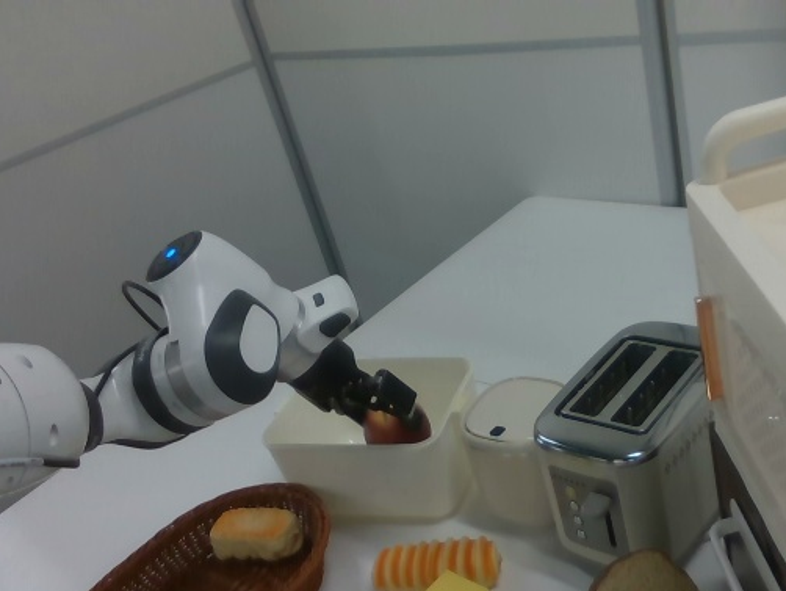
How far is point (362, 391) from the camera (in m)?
1.060
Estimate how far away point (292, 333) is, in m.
0.975
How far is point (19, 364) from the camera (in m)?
0.671
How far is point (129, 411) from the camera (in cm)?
89.9
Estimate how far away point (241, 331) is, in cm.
87.9
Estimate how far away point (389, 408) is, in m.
1.082
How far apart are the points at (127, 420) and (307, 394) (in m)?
0.204
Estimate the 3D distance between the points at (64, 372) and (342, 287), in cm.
35.4
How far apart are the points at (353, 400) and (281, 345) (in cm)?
13.0
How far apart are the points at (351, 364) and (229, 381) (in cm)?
20.0
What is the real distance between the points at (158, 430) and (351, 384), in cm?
22.1
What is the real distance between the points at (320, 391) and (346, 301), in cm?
11.1
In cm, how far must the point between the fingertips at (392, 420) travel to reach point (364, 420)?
4.1
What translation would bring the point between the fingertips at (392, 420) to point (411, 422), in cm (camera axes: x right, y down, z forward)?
2.7, 0.0, -4.3
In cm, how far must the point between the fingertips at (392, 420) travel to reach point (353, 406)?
5.1
